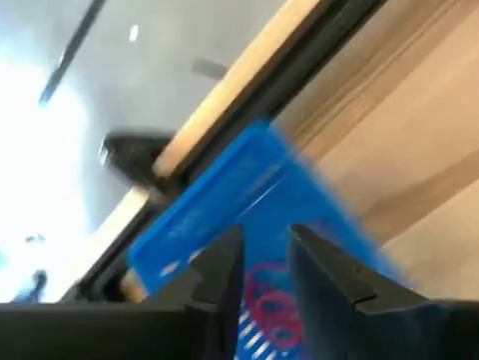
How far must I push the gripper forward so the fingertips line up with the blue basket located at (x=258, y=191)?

87 millimetres

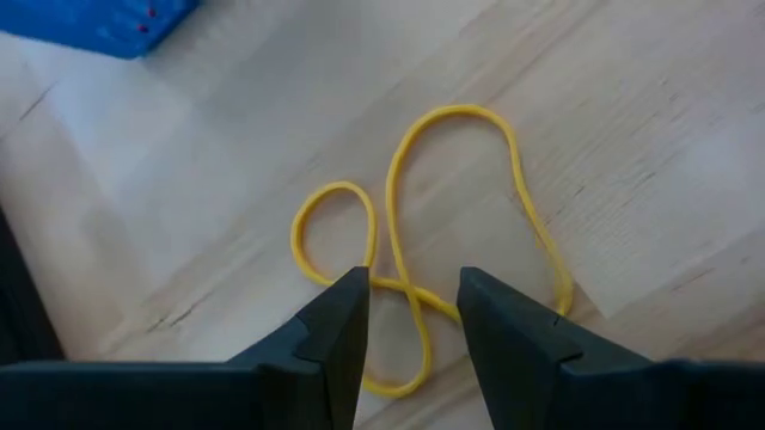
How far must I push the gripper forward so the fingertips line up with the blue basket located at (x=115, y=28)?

47 millimetres

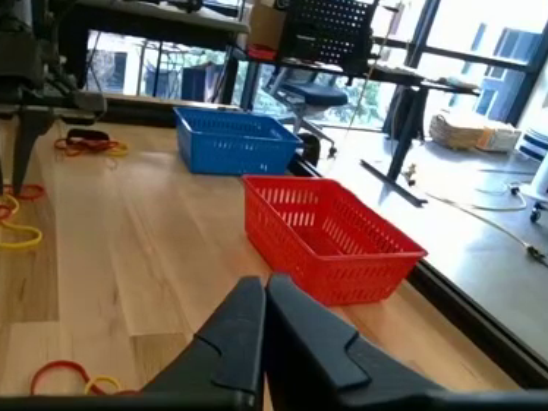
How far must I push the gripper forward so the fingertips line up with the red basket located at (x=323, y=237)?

365 millimetres

